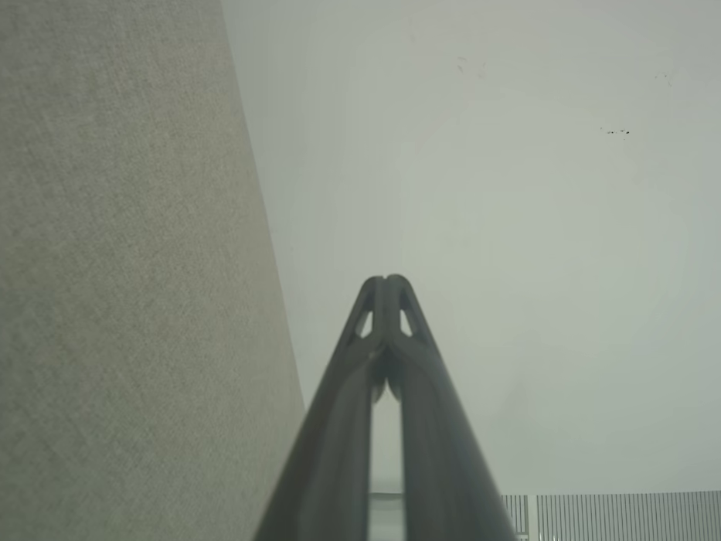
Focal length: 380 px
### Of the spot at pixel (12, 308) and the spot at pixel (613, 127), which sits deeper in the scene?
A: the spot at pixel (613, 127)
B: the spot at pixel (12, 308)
A

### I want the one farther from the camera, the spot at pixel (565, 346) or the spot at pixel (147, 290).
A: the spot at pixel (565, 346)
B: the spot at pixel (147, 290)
A

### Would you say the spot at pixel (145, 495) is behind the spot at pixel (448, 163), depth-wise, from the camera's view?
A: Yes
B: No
B

